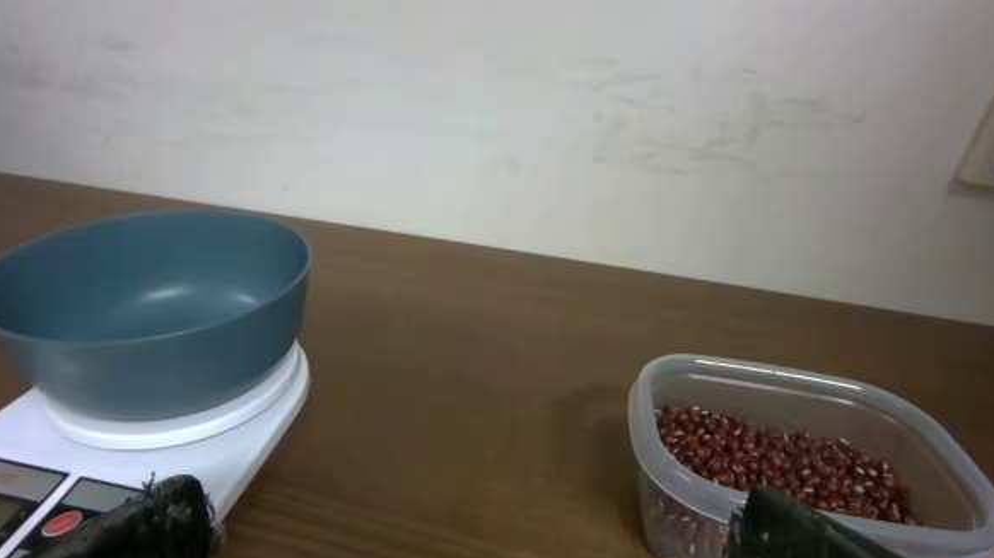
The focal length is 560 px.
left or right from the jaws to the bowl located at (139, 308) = left
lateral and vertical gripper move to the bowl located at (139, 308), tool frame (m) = left 0.230 / down 0.084
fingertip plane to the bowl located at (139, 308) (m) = 0.263
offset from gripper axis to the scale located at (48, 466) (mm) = left 221 / down 121
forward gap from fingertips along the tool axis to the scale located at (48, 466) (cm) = 14.8
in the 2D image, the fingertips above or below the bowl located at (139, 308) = below
